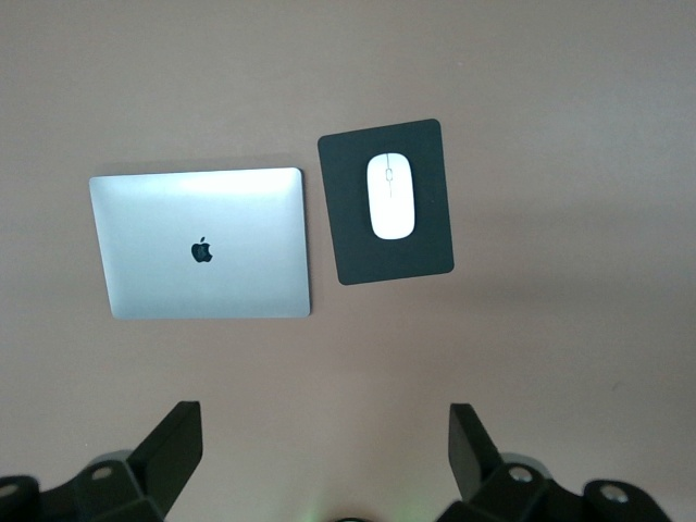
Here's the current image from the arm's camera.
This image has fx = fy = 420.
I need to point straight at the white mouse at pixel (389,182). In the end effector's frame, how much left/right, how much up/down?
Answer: right: 60mm; up: 138mm
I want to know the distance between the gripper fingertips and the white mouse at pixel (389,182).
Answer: roughly 434mm
